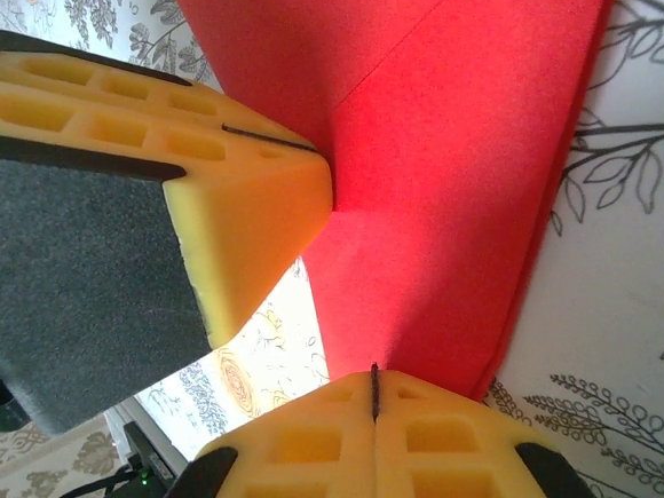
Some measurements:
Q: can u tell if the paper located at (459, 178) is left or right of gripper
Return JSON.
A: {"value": "right"}
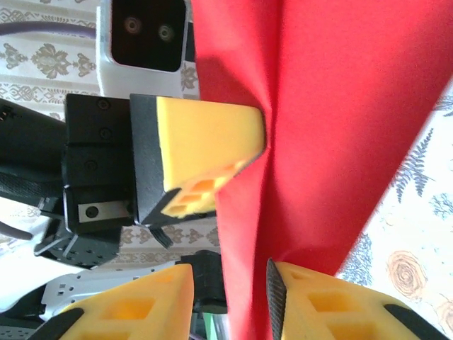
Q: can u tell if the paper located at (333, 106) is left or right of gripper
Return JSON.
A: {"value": "right"}
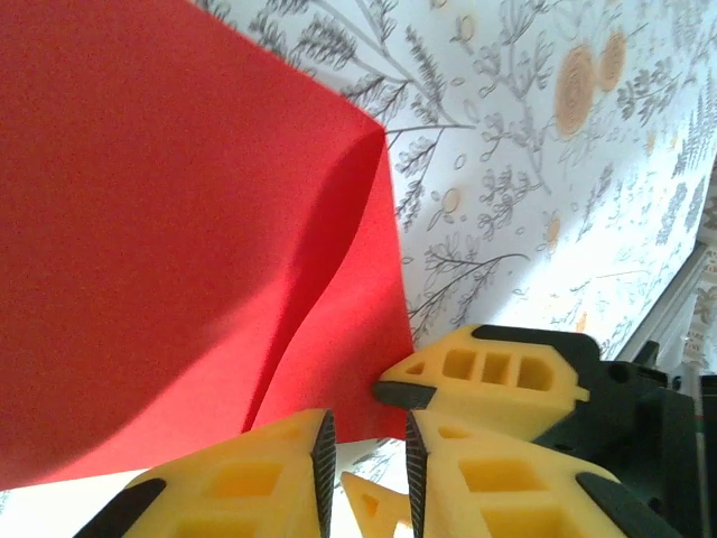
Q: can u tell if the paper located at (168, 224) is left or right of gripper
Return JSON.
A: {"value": "left"}
